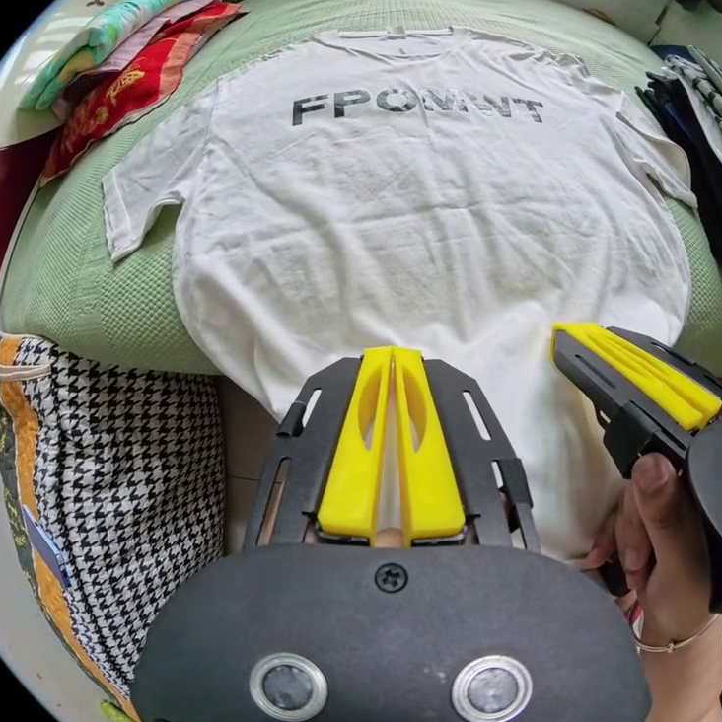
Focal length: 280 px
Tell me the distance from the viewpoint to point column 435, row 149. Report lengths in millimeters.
That's 210 millimeters.
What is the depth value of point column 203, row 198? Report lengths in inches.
The camera is 9.2 inches from point column 203, row 198.
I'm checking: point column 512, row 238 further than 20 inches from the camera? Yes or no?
No.
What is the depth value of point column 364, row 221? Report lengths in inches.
Around 8.4 inches.
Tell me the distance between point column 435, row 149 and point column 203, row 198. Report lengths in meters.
About 0.231 meters, straight-line.
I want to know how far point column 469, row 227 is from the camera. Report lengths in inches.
7.9 inches.
